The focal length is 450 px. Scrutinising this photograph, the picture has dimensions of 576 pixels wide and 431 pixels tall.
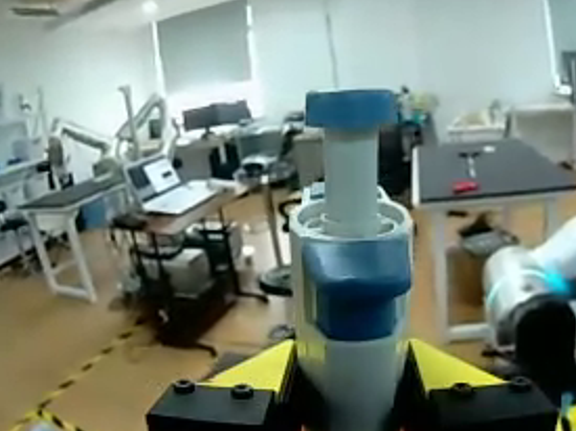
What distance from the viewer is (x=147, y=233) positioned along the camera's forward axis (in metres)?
1.99

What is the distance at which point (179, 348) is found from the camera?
2336mm

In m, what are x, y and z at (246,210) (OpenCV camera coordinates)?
(-0.436, -0.050, 4.628)

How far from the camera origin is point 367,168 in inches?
3.64

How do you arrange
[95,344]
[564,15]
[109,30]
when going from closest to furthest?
[95,344] < [564,15] < [109,30]

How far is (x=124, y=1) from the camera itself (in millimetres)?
4257

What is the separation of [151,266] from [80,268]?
2.349 ft

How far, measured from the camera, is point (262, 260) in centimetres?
332.9

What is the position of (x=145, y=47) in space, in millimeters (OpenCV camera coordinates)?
(-2155, -2408, 5984)

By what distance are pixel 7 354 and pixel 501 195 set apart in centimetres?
296.0

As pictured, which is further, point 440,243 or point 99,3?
point 99,3

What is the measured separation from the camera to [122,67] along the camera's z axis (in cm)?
563.7

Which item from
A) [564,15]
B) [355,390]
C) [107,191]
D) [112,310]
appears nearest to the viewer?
[355,390]

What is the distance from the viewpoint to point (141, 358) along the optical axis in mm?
2276

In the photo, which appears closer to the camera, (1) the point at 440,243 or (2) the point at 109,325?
(1) the point at 440,243

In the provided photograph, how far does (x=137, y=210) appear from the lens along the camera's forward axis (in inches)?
89.73

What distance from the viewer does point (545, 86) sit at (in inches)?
170.78

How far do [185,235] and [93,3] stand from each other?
2954 mm

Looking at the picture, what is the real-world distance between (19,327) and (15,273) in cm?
131.9

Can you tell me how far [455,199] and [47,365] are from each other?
7.803 feet

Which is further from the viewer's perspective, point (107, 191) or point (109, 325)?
point (107, 191)

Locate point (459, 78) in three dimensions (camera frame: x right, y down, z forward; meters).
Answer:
(1.935, -1.557, 4.625)

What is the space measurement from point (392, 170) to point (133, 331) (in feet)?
6.92
